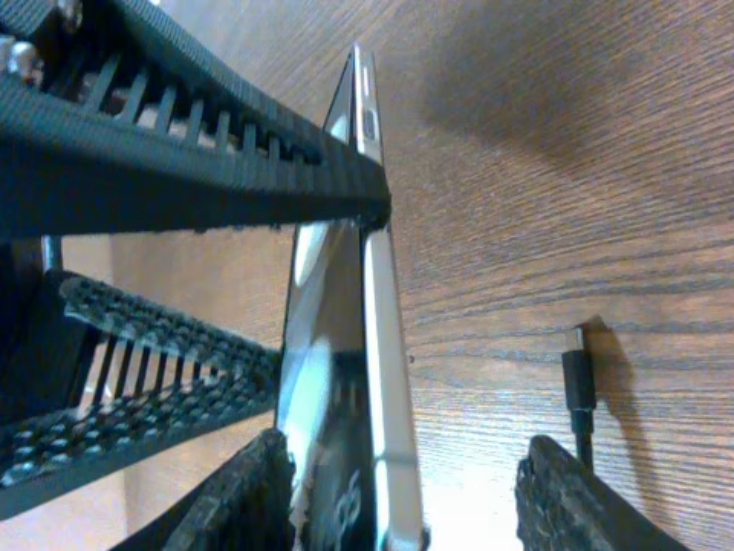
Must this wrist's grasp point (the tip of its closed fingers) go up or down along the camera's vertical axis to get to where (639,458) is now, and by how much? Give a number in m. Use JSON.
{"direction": "down", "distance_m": 0.020}

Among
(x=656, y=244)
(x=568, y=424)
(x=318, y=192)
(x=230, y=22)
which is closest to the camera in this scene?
(x=318, y=192)

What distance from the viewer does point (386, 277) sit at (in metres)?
0.09

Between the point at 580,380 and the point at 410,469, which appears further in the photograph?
the point at 580,380

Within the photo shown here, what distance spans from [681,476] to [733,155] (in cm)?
8.9

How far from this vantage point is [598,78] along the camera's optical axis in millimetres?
151

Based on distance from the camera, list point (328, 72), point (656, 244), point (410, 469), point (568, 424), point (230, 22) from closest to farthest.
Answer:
point (410, 469)
point (656, 244)
point (568, 424)
point (328, 72)
point (230, 22)

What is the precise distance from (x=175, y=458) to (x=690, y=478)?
0.53 m

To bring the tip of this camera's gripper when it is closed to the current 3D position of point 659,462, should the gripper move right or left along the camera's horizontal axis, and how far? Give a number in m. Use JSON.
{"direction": "right", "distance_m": 0.077}

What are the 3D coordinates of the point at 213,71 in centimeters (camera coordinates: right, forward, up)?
(-2.9, 9.6, 3.8)

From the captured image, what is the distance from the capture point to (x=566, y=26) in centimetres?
16.0

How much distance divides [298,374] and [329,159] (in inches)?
2.33

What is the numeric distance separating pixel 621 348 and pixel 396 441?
0.343 ft

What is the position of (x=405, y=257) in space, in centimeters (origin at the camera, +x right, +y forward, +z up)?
(1.9, 22.9, 0.8)

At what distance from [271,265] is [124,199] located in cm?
27.7

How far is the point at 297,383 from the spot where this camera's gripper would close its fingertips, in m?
0.04

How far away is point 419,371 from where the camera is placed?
8.71 inches

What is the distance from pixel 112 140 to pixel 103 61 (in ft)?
0.13

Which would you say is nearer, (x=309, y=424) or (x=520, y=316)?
(x=309, y=424)

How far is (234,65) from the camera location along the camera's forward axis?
0.40 metres

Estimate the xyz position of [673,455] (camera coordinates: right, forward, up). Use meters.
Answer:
(0.087, 0.133, -0.051)

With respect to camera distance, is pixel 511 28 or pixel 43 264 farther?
pixel 511 28

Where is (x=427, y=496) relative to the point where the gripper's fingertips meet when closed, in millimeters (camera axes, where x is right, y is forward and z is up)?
(19, 124, -64)

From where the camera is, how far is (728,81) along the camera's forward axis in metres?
0.12

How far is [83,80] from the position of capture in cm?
8.8

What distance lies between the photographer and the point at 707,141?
0.12 metres

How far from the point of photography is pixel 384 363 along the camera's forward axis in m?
0.08
